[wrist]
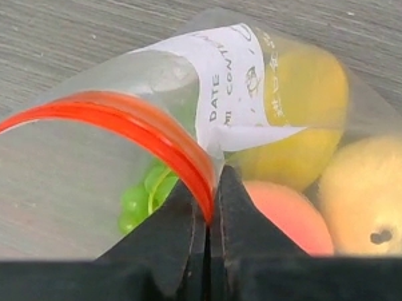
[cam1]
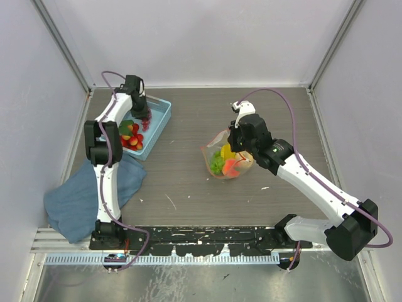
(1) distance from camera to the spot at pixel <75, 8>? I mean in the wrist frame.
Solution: 15 inches.
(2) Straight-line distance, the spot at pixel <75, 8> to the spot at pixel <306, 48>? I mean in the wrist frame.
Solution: 7 inches.
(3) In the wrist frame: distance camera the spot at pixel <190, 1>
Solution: 14 inches.
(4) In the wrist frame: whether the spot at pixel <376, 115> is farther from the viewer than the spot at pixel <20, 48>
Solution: No.
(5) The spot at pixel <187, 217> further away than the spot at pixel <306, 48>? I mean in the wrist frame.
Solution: No.
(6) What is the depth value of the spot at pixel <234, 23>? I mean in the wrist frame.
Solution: 14 inches.
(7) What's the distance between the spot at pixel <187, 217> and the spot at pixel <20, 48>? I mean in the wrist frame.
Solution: 13 inches.
